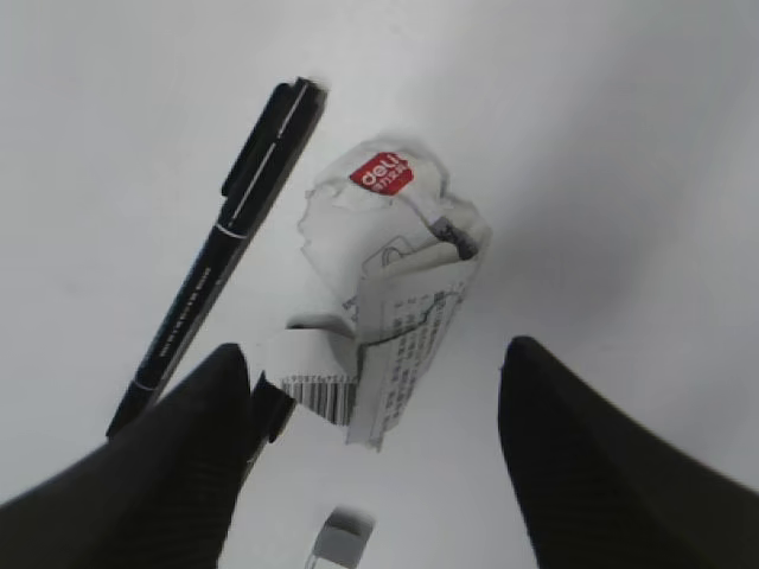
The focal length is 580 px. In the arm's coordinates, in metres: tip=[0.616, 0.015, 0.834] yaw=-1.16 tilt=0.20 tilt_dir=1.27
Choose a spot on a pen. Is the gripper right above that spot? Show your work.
Pen: at (288, 119)
Going straight down, the gripper lands at: (391, 329)
Offset right in the image ≈ -0.032 m
Offset up in the image ≈ 0.050 m
Image right, in the arm's axes = (cos(yaw), sin(yaw)) = (cos(-1.16), sin(-1.16)) = (0.399, -0.917)
Image up, in the arm's axes = (-sin(yaw), cos(yaw)) = (0.917, 0.399)
Move = offset right × image right + offset up × image up = -0.032 × (0.399, -0.917) + 0.050 × (0.917, 0.399) = (0.033, 0.049) m
Goal = tip + move = (0.616, 0.015) + (0.033, 0.049) = (0.649, 0.064) m
Distance to move = √(0.033² + 0.049²) = 0.059 m
Lined up (within 0.02 m)? 0.059 ≥ 0.02, so no
